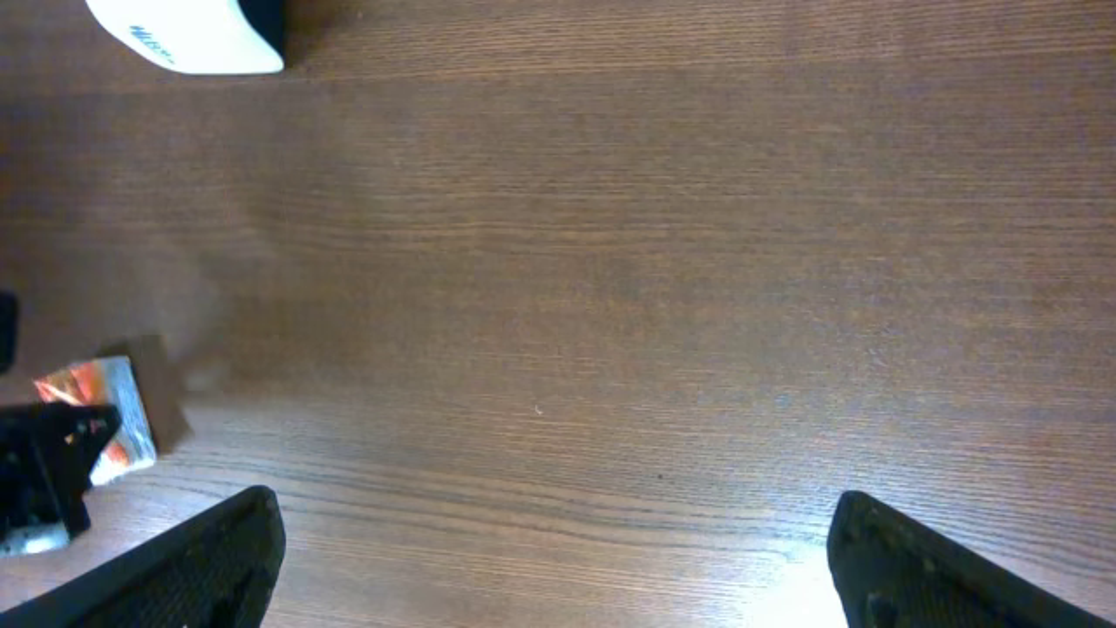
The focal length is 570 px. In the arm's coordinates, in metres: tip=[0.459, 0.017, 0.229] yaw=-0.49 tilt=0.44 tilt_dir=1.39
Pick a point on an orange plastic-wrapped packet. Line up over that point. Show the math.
Orange plastic-wrapped packet: pixel (95, 382)
Spot straight below the gripper: (611, 367)
Error right in the image ≈ -0.331 m
Error up in the image ≈ -0.015 m
Image right, in the arm's axes = (cos(yaw), sin(yaw)) = (cos(-0.49), sin(-0.49)) = (0.882, -0.471)
Image up, in the arm's axes = (-sin(yaw), cos(yaw)) = (0.471, 0.882)
Move = error right × image right + error up × image up = -0.331 × (0.882, -0.471) + (-0.015) × (0.471, 0.882) = (-0.299, 0.143) m
New position = tip + move = (0.459, 0.017) + (-0.299, 0.143) = (0.160, 0.160) m
Distance to move = √((-0.299)² + 0.143²) = 0.331 m
Lined up before moving (within 0.02 m)? 0.331 ≥ 0.02, so no
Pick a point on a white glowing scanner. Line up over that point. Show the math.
White glowing scanner: pixel (196, 35)
Spot straight below the gripper: (611, 367)
Error right in the image ≈ -0.227 m
Error up in the image ≈ 0.184 m
Image right, in the arm's axes = (cos(yaw), sin(yaw)) = (cos(-0.49), sin(-0.49)) = (0.882, -0.471)
Image up, in the arm's axes = (-sin(yaw), cos(yaw)) = (0.471, 0.882)
Move = error right × image right + error up × image up = -0.227 × (0.882, -0.471) + 0.184 × (0.471, 0.882) = (-0.114, 0.269) m
New position = tip + move = (0.459, 0.017) + (-0.114, 0.269) = (0.345, 0.286) m
Distance to move = √((-0.114)² + 0.269²) = 0.292 m
Lined up before moving (within 0.02 m)? 0.292 ≥ 0.02, so no
